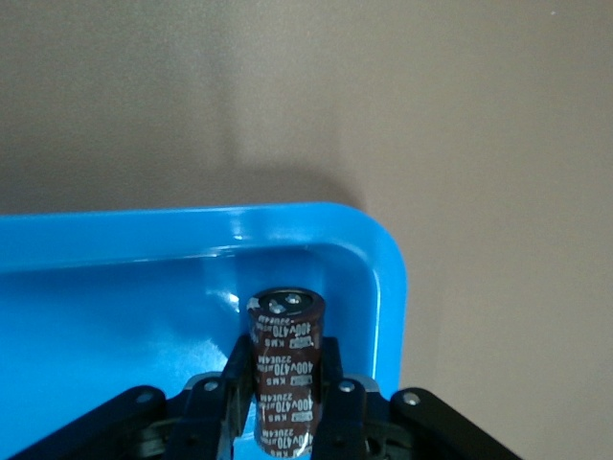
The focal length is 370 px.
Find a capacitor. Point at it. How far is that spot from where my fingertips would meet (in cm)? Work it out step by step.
Where the fingertips would meet: pixel (286, 374), depth ≈ 16.4 cm
Capacitor: pixel (285, 369), depth ≈ 13.2 cm
Forward = object depth - fingertip depth = 13.2 - 16.4 = -3.2 cm
Right of the fingertips ≈ 0.2 cm
Down from the fingertips ≈ -1.4 cm
Straight-line distance = sqrt(forward^2 + right^2 + down^2) = sqrt((-3.2)^2 + 0.2^2 + (-1.4)^2) = 3.5 cm
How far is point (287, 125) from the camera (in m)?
0.141
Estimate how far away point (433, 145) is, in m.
0.162
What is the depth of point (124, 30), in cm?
11.8
